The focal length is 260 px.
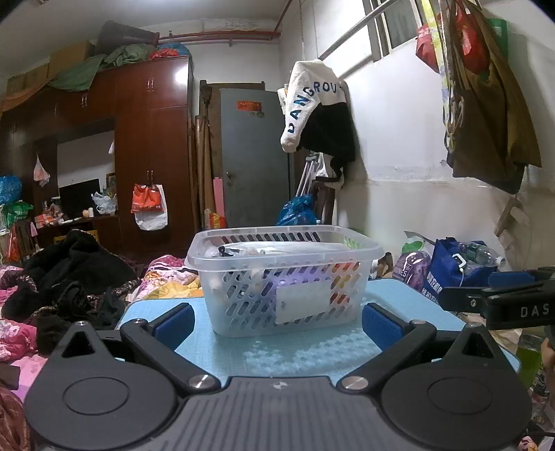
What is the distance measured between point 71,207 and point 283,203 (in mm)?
2477

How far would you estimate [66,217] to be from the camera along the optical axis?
2150 millimetres

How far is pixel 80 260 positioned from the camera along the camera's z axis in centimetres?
102.1

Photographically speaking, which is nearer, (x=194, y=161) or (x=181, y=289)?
(x=181, y=289)

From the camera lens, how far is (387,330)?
110 mm

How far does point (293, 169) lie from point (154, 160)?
151.3cm

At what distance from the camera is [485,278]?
610 mm

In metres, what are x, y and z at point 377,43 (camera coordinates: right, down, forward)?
(0.555, -1.135, 1.030)

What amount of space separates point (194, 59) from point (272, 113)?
1252mm

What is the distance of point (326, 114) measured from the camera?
4.404 ft

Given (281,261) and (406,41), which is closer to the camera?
(281,261)

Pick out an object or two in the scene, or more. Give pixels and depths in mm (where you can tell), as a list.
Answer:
- small blue table [312,350]: 329 mm
- heaped bed [52,295]
- clear slotted plastic basket [284,278]

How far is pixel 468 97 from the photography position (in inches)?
17.31

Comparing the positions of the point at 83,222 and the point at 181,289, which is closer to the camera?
the point at 181,289

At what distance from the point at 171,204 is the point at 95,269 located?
135.8 cm

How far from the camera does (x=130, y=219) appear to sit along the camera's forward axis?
2.233 metres

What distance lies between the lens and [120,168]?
2093mm

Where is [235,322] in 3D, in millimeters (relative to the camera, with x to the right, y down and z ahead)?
(-59, 107, 350)
